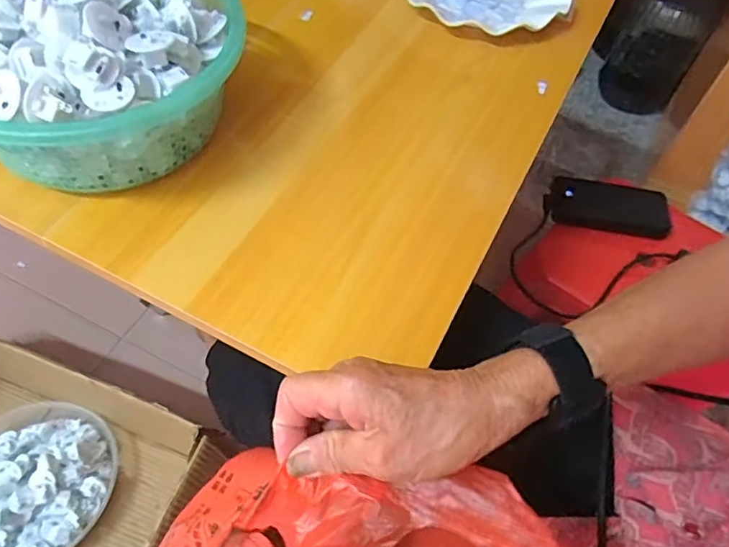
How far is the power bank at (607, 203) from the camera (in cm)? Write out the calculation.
Opposite edges: (543, 200), (671, 220)
True size: about 18.0 cm
Size in the image = sqrt((671 - 543)^2 + (220 - 200)^2) = 130 px
Focal length: about 560 px
Depth = focal length * true size / size in the image = 560 * 18.0 / 130 = 77.5 cm
